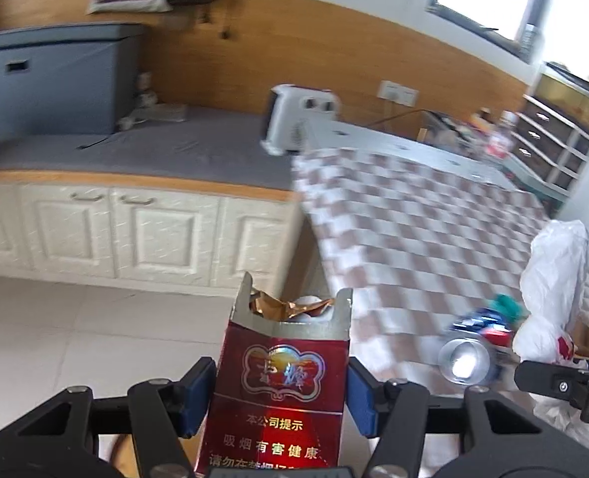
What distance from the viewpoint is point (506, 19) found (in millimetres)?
1409

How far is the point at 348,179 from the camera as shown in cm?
67.6

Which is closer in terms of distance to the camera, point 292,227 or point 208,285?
point 292,227

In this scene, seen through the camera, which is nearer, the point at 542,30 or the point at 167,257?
the point at 167,257

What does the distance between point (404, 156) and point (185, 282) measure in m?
0.850

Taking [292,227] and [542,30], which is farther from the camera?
[542,30]

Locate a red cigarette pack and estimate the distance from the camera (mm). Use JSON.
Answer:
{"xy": [276, 384], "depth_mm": 127}

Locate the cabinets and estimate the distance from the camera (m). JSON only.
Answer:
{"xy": [95, 226], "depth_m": 1.083}

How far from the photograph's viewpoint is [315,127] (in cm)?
89.1

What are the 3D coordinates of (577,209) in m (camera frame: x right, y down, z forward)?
(1.203, -0.164, 1.245)

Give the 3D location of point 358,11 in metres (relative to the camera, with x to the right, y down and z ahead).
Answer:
(0.261, -0.927, 1.286)

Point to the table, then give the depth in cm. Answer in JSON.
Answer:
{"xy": [419, 225], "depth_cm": 61.2}

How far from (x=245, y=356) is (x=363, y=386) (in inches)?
1.79

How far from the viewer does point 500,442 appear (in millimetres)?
61

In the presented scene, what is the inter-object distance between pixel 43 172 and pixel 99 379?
0.648 metres

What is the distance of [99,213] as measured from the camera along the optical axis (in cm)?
105.6

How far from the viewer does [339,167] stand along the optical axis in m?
0.696

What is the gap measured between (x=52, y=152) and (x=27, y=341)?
0.630 meters

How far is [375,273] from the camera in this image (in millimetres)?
472

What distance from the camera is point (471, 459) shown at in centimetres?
5.7
